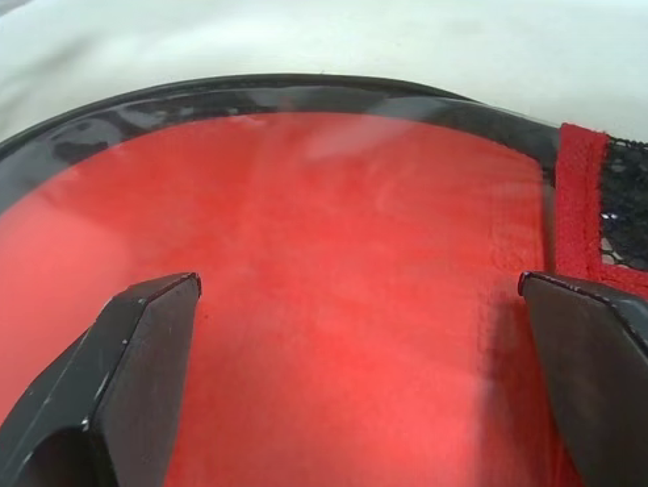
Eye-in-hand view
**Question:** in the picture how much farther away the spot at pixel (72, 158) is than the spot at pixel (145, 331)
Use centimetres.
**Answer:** Approx. 6.8 cm.

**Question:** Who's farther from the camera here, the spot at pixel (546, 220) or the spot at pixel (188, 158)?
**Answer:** The spot at pixel (188, 158).

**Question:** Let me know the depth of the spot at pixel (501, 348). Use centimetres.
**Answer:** Approx. 10.1 cm.

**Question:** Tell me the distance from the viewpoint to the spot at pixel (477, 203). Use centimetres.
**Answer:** Approx. 12.5 cm.

